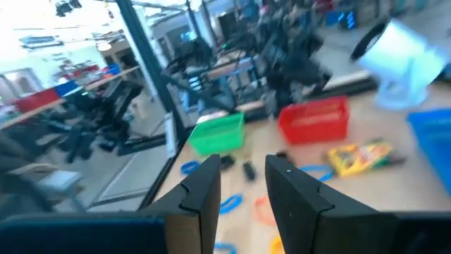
Q: What side-to-side motion aligns the claw with the blue tray @ (431, 122), in millimeters? A rough figure will do.
A: 340 mm to the right or so.
Q: From the tips of the fingers, how far forward along the approach axis is the blue tray @ (431, 122), in millimeters? A rough figure will do.
A: Looks like 266 mm.
